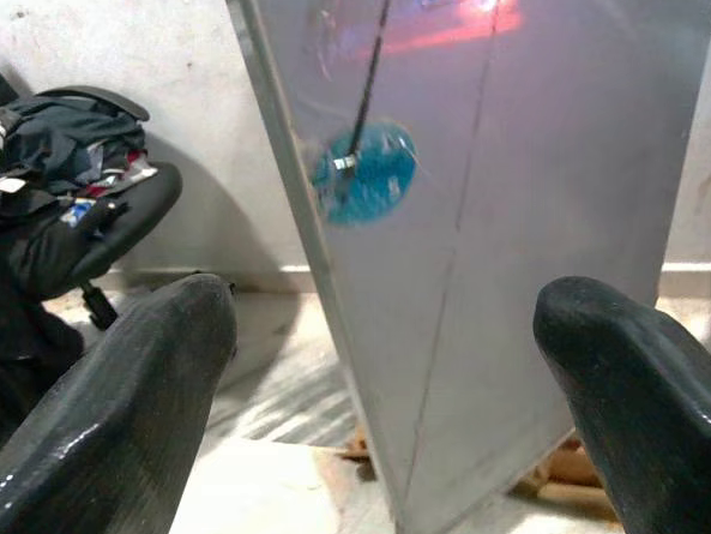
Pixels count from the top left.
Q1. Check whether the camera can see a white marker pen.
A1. no

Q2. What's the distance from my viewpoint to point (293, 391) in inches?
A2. 46.3

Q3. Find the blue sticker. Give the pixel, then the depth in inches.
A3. (362, 172), 12.3 in

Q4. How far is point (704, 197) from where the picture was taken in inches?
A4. 38.7

